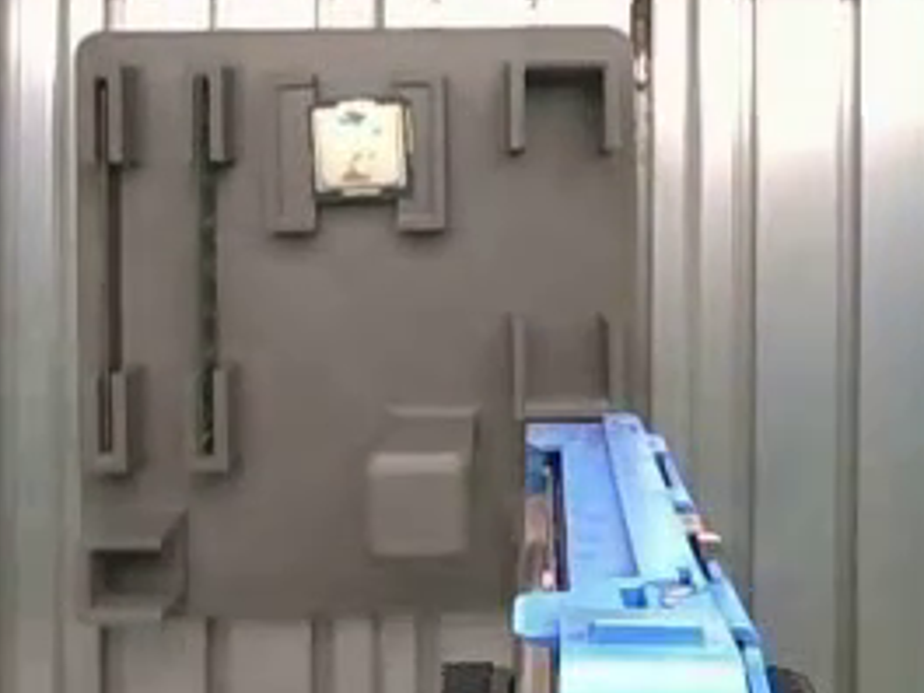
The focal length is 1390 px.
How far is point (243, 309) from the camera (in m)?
0.51
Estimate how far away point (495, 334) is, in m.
0.52
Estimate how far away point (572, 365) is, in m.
0.51
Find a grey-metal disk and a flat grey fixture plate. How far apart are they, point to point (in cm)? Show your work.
Grey-metal disk: at (362, 148), depth ~ 50.4 cm
Flat grey fixture plate: at (348, 330), depth ~ 51.5 cm
Gap across the image ~ 6.8 cm
Depth gap = 51.5 - 50.4 = 1.1 cm
Total distance = sqrt(gap across the image**2 + depth gap**2) = sqrt(6.8**2 + 1.1**2) = 6.9 cm
